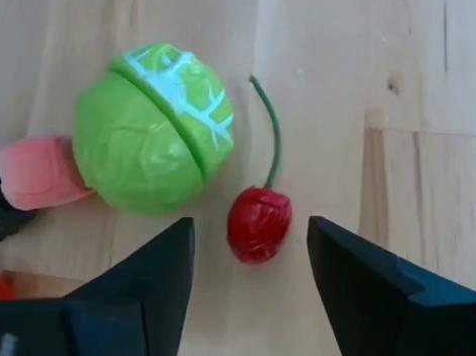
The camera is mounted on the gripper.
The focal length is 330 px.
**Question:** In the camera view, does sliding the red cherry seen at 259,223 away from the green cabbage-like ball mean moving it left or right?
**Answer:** right

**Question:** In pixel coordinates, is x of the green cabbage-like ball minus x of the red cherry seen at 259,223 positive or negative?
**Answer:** negative

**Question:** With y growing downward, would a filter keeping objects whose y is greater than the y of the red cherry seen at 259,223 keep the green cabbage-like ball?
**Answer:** no

